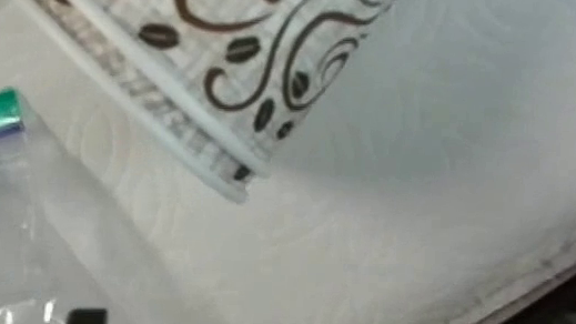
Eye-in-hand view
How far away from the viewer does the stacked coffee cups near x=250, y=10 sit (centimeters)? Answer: 18.6 cm
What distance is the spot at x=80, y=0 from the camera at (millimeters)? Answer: 181 mm
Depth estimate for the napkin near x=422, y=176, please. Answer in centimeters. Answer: 28.2 cm
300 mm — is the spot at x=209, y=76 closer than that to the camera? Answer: Yes
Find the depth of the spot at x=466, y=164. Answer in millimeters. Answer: 282 mm
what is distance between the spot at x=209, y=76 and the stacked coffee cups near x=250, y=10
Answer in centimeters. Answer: 1.7 cm
